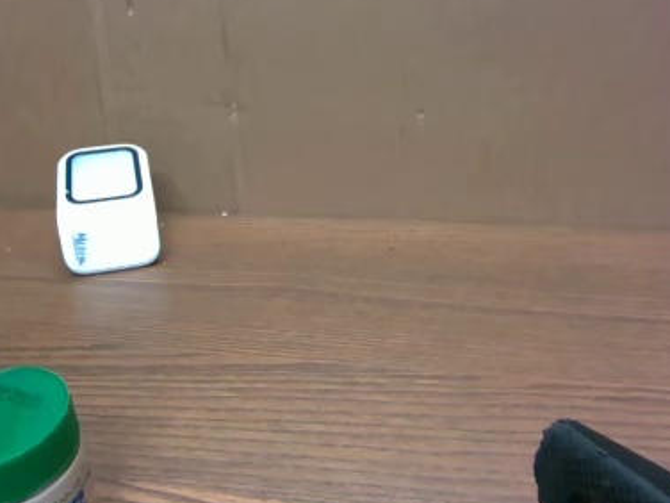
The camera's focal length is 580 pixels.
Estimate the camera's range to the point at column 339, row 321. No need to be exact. 46 centimetres
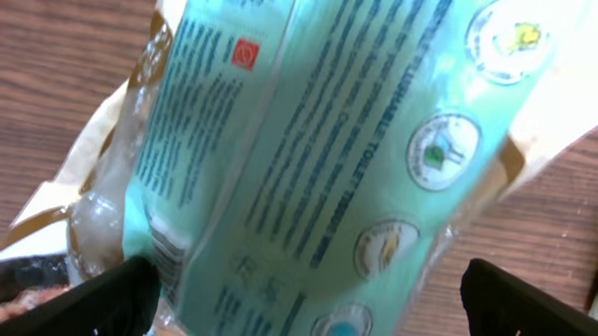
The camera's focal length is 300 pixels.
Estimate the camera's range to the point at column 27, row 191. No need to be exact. 12 centimetres
